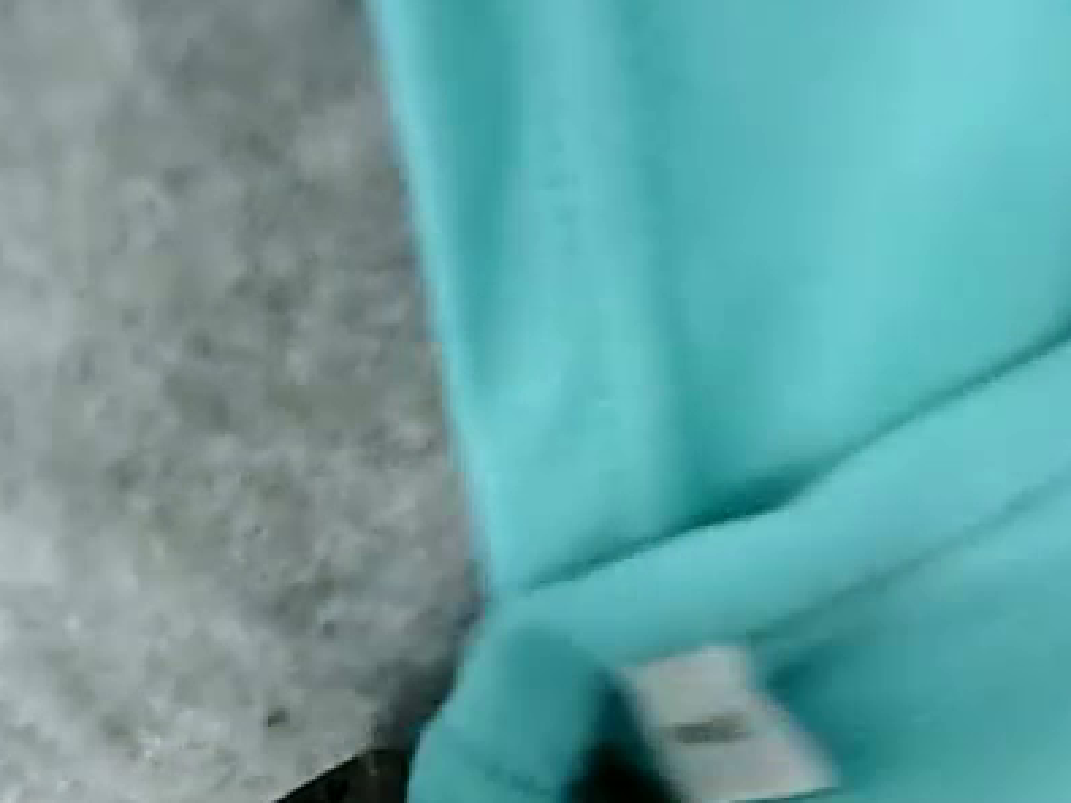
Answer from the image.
For the log: distance between the small white sewn-in label at (730,750) and the teal shirt at (893,297)? (Unit: centimeters)
=> 4.0 centimetres.
How wide does the small white sewn-in label at (730,750) measure? (Unit: centimeters)
=> 1.2 centimetres.
how far away is the teal shirt at (893,297) from the camera in this shot
(Unit: centimeters)
=> 9.0 centimetres.
please estimate depth for the small white sewn-in label at (730,750)
(Unit: centimeters)
=> 10.8 centimetres.
